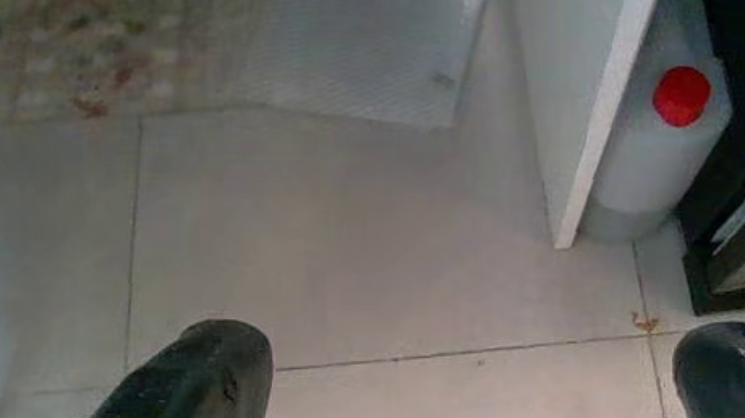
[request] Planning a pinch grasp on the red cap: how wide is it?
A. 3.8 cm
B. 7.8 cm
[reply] A. 3.8 cm
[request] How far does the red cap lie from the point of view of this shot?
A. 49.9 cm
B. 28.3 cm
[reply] A. 49.9 cm
